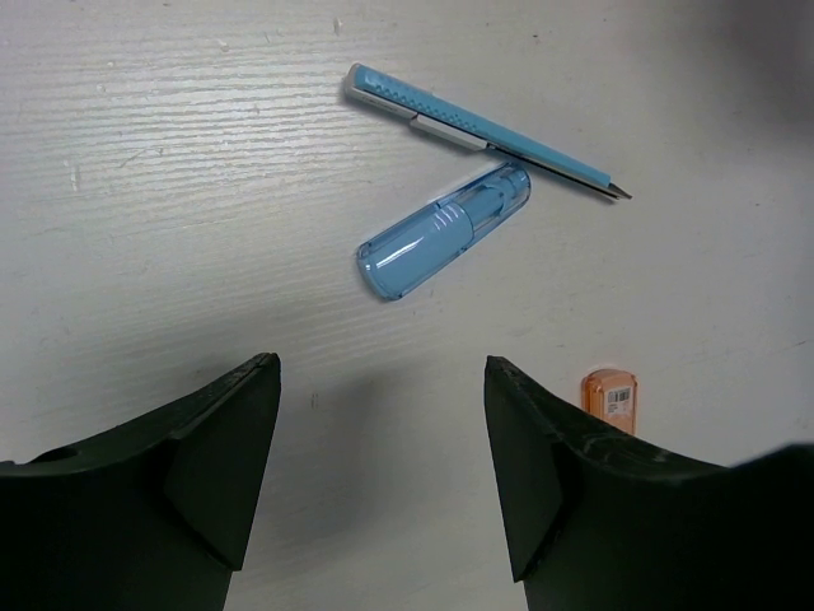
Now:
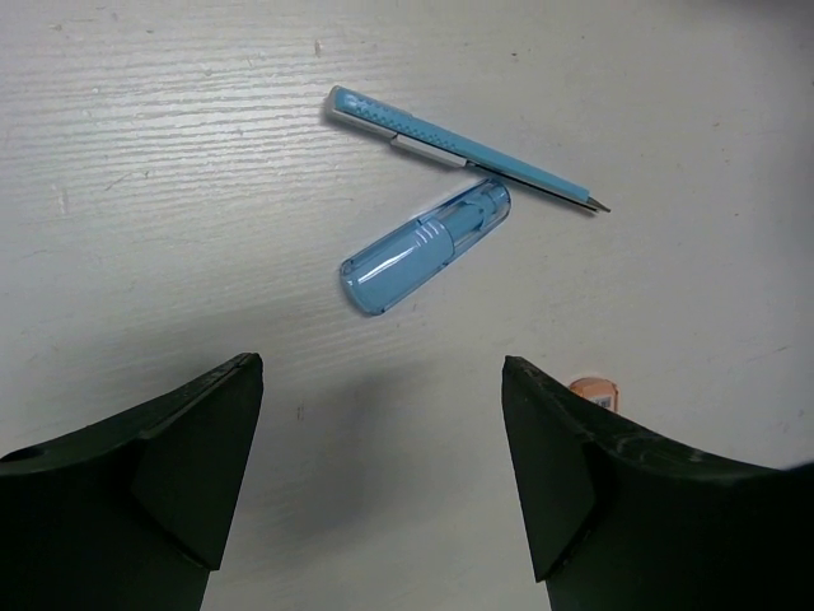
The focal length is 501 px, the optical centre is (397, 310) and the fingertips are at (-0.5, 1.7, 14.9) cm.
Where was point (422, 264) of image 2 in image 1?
[441, 249]
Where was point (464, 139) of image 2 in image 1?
[485, 120]
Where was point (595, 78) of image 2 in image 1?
[617, 62]
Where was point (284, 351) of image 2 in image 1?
[300, 337]
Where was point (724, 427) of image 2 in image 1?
[742, 422]
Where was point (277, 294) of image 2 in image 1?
[293, 278]
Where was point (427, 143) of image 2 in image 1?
[448, 124]
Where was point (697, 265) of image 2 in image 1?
[717, 255]
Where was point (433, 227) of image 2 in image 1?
[452, 210]
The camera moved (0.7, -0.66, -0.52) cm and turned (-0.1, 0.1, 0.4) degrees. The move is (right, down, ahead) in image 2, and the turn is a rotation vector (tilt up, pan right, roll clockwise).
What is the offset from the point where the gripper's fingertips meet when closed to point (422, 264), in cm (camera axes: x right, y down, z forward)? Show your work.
In image 1: (441, 249)
Lens distortion: small
Corrected for the turn = (441, 249) rotated by (0.1, -0.1, -0.4) degrees = (440, 248)
Shift in x = 440 - 422 = 18 px
Pixels from centre = 440 - 397 = 43 px
Depth = (focal length · move right - pixels from centre · move ahead) / shift = (501 · 0.7 - 43 · (-0.52)) / 18 = (350.7 - (-22.36)) / 18 = 373.06 / 18 = 20.7 cm
Right of the camera = (x - centre x) · depth / focal length = (422 - 397) · 20.7 / 501 = 1.0 cm
Down from the camera = (y - centre y) · depth / focal length = (264 - 310) · 20.7 / 501 = -1.9 cm
Offset = (right, down, depth) - fingertips = (1.0, -1.9, 20.7) - (-0.5, 1.7, 14.9) = (1.5, -3.6, 5.8) cm
Is that point where the fingertips would close? no
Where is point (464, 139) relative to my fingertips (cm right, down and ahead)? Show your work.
In image 1: (485, 120)
Lens distortion: small
Corrected for the turn = (485, 120) rotated by (0.1, -0.1, -0.4) degrees = (483, 118)
Shift in y = 118 - 139 = -21 px
Pixels from centre = 118 - 310 = -192 px
Depth = (focal length · move down - pixels from centre · move ahead) / shift = (501 · (-0.66) - (-192) · (-0.52)) / (-21) = (-330.66 - 99.84) / (-21) = -430.5 / (-21) = 20.5 cm
Right of the camera = (x - centre x) · depth / focal length = (464 - 397) · 20.5 / 501 = 2.7 cm
Down from the camera = (y - centre y) · depth / focal length = (139 - 310) · 20.5 / 501 = -7.0 cm
Offset = (right, down, depth) - fingertips = (2.7, -7.0, 20.5) - (-0.5, 1.7, 14.9) = (3.2, -8.7, 5.6) cm
Is that point where the fingertips would close? no
